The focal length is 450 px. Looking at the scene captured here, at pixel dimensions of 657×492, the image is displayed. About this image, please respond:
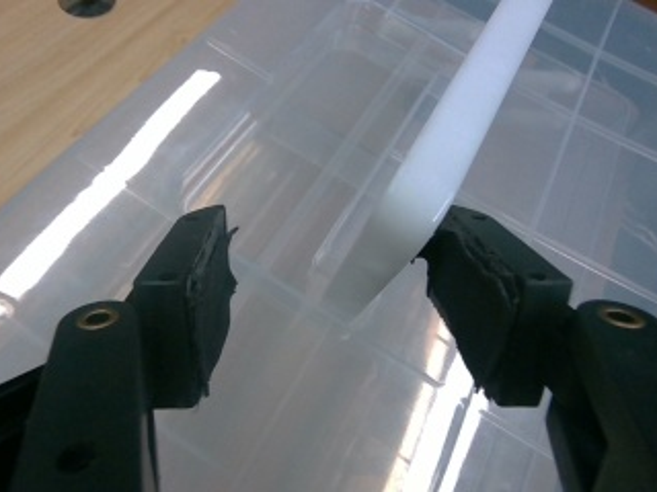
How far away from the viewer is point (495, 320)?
83mm

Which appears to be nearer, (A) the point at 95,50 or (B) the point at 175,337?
(B) the point at 175,337

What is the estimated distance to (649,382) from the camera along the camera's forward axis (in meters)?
0.06

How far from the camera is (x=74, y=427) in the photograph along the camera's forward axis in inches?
2.01

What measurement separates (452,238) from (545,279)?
0.077 ft

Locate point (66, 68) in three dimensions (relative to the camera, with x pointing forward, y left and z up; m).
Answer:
(0.351, 0.216, 0.147)

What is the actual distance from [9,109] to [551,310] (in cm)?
39.2

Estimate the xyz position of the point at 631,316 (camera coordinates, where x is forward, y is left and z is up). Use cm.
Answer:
(7.5, -4.9, -1.1)

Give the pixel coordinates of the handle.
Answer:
(458, 144)

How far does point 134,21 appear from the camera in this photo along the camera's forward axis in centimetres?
39.0

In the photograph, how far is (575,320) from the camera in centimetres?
7.5

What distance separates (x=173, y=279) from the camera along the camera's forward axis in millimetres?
77

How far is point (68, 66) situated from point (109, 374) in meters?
0.39

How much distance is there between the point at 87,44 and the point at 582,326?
42.8 centimetres

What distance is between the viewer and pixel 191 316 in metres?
0.08

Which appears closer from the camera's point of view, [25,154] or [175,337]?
[175,337]

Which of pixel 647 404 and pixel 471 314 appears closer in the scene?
pixel 647 404

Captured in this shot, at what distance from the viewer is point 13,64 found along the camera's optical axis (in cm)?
34.2
